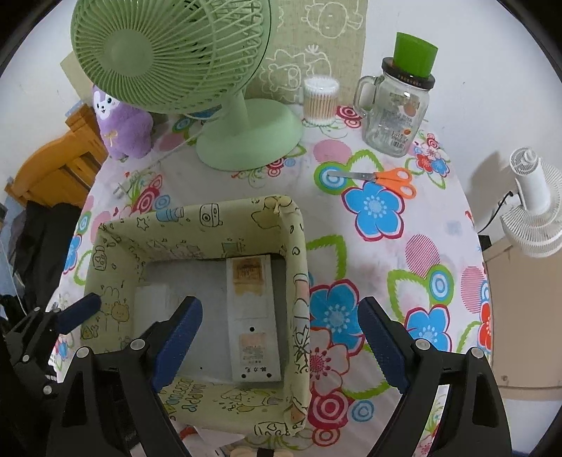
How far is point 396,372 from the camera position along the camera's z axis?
0.064 metres

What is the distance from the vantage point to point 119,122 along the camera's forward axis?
25.9 centimetres

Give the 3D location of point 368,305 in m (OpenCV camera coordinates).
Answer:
(0.046, 0.034, 0.102)

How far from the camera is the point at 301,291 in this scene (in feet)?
0.401

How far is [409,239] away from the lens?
0.750 feet

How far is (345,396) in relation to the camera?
0.169m

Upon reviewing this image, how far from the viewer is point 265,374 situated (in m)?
0.164

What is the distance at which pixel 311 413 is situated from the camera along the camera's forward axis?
6.53 inches

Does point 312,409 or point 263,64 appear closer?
point 312,409

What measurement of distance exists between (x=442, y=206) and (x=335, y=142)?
0.186m

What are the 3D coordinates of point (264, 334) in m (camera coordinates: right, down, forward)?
(-0.013, 0.083, 0.178)

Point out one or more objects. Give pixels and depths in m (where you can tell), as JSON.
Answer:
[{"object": "white fan", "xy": [534, 207]}, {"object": "flat white pack", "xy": [151, 309], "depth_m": 0.183}, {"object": "pale green fabric box", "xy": [196, 214], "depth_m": 0.153}, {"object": "green desk fan", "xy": [245, 137], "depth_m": 0.287}]

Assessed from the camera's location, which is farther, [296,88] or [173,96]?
[296,88]

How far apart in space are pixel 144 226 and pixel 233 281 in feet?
0.317

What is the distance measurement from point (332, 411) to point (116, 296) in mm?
249

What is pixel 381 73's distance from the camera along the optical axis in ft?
0.873

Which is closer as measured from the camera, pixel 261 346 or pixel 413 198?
pixel 261 346

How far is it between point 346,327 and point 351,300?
2.9 cm
